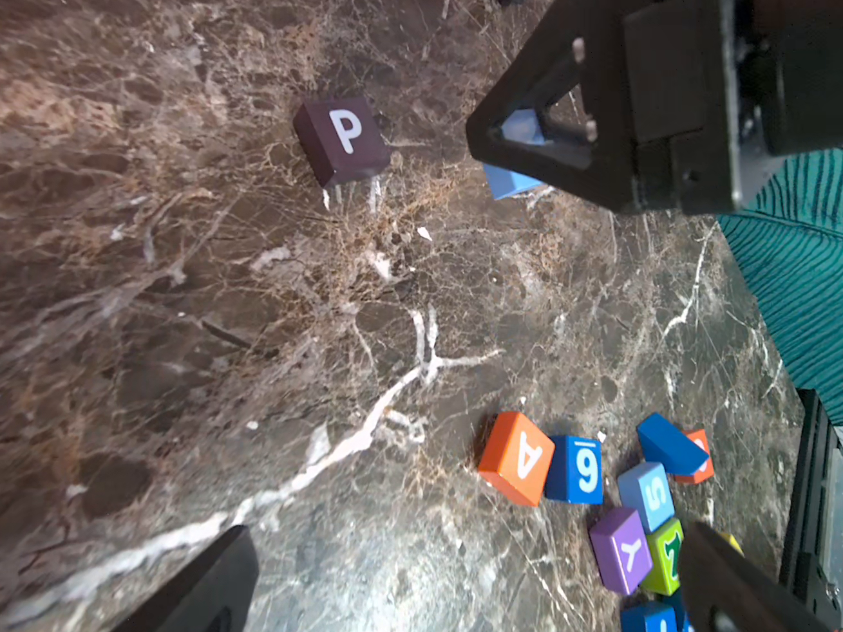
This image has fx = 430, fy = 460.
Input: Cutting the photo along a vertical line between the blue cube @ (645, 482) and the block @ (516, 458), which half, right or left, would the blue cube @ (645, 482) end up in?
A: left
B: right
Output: B: right
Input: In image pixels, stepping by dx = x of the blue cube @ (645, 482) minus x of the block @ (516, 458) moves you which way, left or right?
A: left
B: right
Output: B: right
